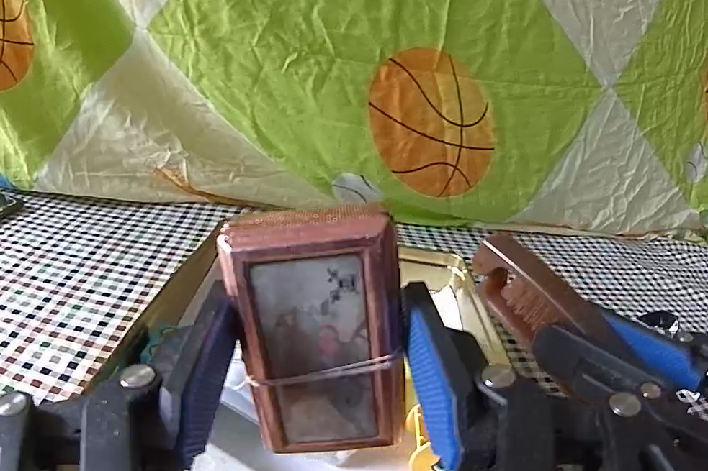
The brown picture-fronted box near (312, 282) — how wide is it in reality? 3.9 cm
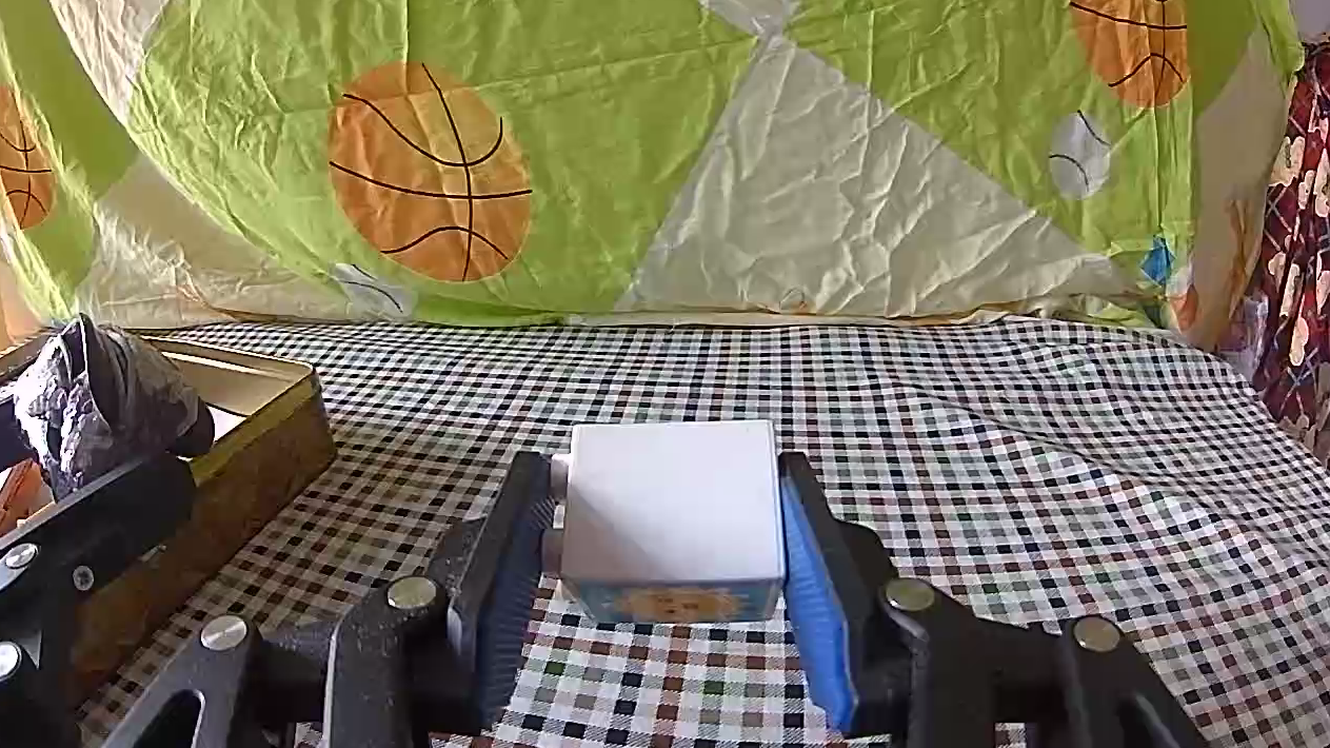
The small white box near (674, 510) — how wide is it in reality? 3.7 cm
